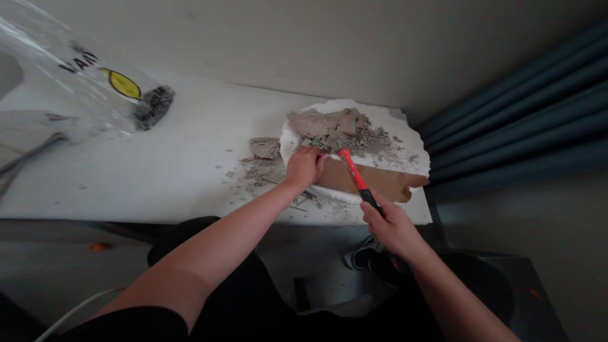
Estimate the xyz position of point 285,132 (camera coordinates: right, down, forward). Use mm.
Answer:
(-46, -135, 486)

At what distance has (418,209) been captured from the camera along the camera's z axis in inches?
21.30

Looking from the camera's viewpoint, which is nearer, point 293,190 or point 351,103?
point 293,190

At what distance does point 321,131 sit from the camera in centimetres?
46.4

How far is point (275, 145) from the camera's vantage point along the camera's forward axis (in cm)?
55.0

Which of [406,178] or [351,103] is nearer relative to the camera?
[406,178]

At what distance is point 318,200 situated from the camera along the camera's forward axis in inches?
20.41

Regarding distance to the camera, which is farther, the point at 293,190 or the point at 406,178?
the point at 406,178

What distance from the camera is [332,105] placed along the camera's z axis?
548mm

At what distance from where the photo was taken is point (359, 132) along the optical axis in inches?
19.64

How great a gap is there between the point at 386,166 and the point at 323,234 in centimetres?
55.9

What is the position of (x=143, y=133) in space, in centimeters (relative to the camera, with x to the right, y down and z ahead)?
(-45.0, -14.1, 55.9)

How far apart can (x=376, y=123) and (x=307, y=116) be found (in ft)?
0.71

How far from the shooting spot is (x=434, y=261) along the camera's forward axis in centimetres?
23.7

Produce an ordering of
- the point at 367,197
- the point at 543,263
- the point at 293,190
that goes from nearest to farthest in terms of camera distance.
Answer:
the point at 367,197 < the point at 293,190 < the point at 543,263

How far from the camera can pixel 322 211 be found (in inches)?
19.94

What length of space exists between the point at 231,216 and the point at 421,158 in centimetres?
51.6

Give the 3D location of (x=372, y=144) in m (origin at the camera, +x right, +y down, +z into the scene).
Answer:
(0.195, -0.099, 0.495)

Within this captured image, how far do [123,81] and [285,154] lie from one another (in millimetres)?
450

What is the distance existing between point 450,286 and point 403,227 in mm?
100

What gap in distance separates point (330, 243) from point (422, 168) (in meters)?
0.60

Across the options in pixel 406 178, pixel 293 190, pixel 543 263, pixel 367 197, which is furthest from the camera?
pixel 543 263

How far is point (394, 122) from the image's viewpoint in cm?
55.2
